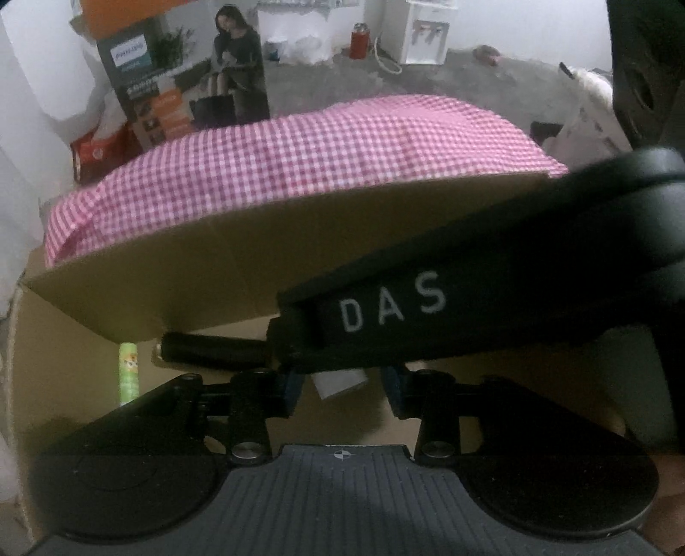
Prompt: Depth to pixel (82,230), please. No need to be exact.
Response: 23 centimetres

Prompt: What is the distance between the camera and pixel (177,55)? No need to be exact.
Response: 62 centimetres

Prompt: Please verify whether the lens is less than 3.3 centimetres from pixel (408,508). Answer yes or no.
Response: no

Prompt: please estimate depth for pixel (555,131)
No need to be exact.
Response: 53 centimetres

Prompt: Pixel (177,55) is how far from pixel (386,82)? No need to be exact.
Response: 86 centimetres

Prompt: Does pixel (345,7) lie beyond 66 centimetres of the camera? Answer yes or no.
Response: yes

